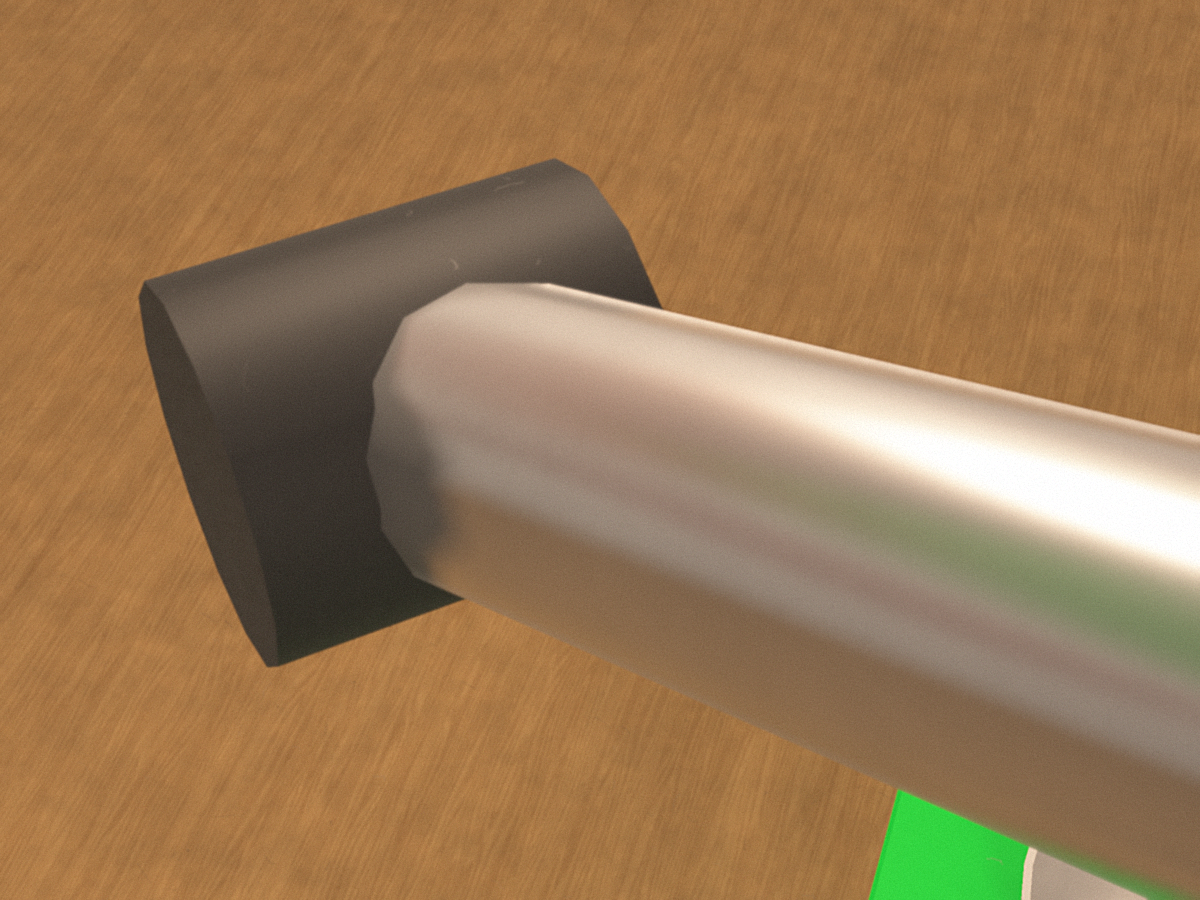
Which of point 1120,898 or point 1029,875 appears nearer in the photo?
point 1029,875

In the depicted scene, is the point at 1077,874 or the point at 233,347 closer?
the point at 233,347

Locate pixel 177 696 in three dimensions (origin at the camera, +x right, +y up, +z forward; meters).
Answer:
(-0.371, -0.217, 1.847)

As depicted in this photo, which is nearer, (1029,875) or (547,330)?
(547,330)

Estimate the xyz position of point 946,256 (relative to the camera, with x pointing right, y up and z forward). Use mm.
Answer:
(369, 206, 2241)

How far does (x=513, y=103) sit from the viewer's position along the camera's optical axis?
7.928 ft

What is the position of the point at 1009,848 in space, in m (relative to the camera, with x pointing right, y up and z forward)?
(0.164, -0.159, 0.839)

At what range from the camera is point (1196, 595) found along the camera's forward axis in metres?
0.258

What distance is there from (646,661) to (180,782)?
150.8 centimetres

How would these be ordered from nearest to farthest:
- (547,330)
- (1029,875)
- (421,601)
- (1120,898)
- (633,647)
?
1. (633,647)
2. (547,330)
3. (421,601)
4. (1029,875)
5. (1120,898)

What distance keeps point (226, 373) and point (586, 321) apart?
0.225ft

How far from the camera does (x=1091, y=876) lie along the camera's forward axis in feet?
2.633

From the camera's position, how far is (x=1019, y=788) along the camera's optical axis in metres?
0.278

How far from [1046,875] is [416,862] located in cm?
102.1

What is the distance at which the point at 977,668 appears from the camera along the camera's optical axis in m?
0.278

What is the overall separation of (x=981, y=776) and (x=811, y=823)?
1.507m

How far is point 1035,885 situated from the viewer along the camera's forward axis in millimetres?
769

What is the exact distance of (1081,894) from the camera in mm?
799

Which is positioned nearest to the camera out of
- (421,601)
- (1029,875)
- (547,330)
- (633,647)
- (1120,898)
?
(633,647)

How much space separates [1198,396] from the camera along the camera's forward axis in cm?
210.1

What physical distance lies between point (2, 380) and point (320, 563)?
1806 millimetres

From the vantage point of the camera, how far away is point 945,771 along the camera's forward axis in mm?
290

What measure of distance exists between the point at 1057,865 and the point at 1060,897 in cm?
1.3
